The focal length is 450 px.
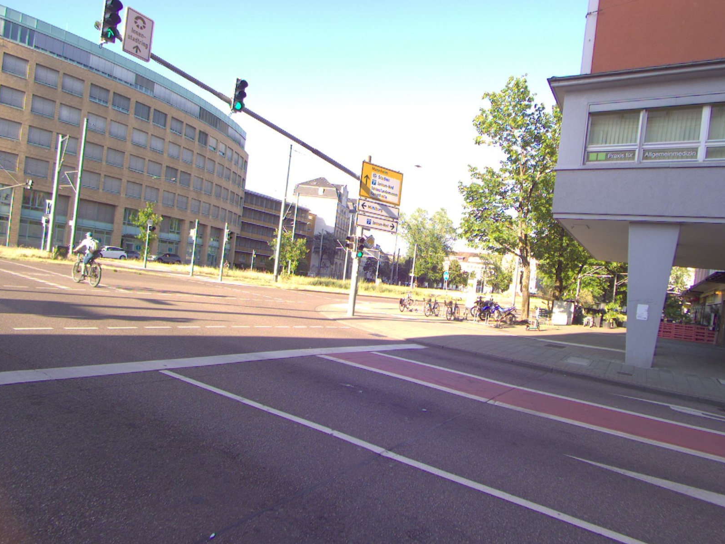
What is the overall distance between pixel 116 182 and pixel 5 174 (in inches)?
457

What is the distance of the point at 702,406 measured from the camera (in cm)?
855

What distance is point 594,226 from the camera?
1407 cm

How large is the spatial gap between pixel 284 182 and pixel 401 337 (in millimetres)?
27968

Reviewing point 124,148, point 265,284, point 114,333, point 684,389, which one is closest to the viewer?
point 114,333

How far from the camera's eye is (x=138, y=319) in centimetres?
1004

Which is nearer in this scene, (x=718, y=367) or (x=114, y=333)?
(x=114, y=333)

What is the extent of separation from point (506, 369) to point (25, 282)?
14.3 metres

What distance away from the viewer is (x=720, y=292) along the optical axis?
27.9 metres

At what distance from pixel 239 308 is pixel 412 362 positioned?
26.9 feet

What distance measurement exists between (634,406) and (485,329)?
13.2 m

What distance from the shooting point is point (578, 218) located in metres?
13.3

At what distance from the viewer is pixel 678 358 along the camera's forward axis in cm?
1541

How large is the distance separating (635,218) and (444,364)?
7.47 m

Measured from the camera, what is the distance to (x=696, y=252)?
54.9ft

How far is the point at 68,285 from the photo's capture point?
1486 cm

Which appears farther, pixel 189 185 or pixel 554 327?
pixel 189 185

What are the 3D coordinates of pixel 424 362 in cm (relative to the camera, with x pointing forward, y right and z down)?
(956, 135, 189)

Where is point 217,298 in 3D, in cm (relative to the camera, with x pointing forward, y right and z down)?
(1829, -579, 101)

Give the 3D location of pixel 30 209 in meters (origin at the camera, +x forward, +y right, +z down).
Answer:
(56.23, -39.53, -7.16)

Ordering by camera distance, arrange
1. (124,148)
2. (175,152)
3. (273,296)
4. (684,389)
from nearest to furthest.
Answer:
(684,389) < (273,296) < (124,148) < (175,152)

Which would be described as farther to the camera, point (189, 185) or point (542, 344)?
point (189, 185)

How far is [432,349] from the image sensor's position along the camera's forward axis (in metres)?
12.4
